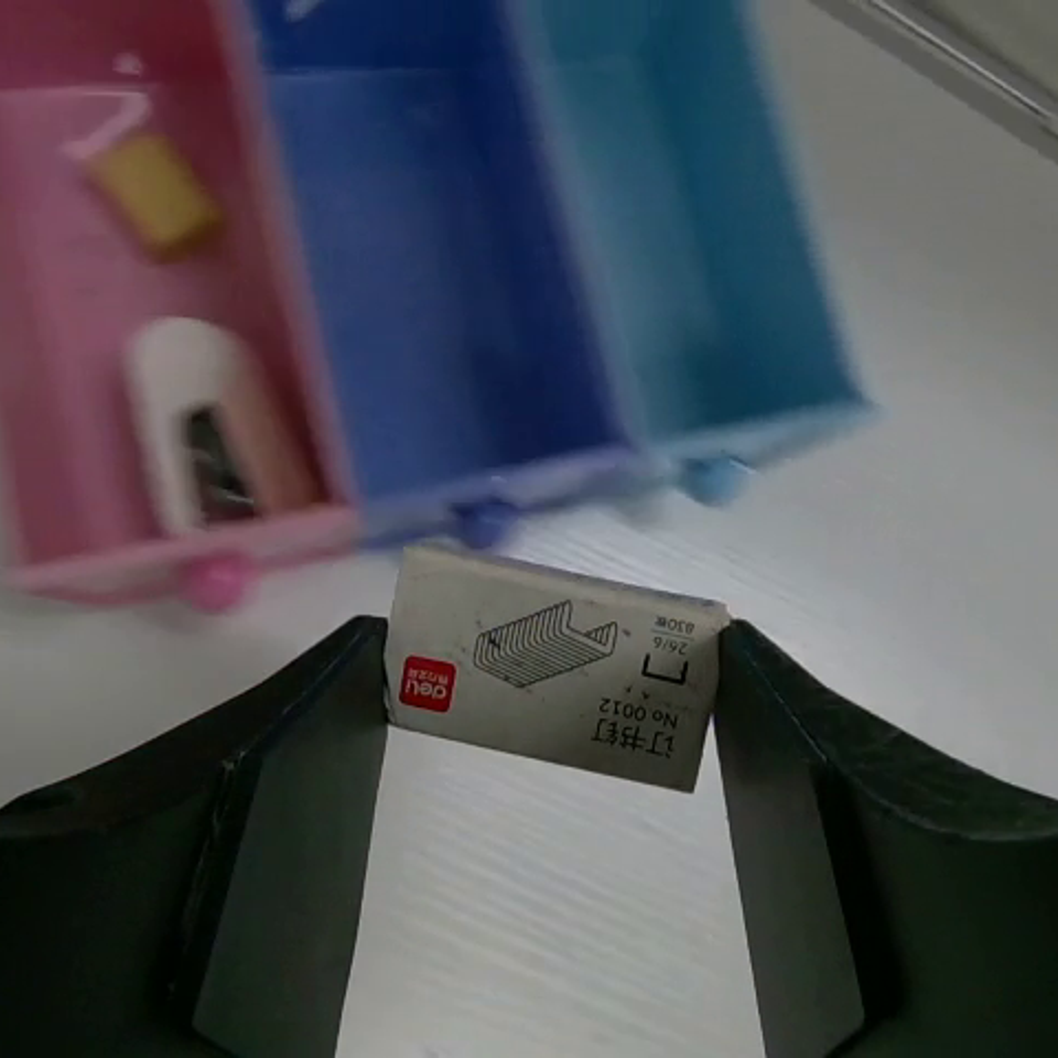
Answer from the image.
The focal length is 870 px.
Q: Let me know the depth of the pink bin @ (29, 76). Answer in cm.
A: ~25.9 cm
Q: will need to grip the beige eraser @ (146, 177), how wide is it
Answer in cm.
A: ~2.5 cm
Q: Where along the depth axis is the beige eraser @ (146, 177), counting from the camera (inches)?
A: ~10.2 in
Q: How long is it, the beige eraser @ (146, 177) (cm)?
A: ~3.6 cm
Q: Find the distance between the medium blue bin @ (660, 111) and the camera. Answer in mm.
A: ~319 mm
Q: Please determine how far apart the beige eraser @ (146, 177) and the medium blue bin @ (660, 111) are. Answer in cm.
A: ~17.8 cm
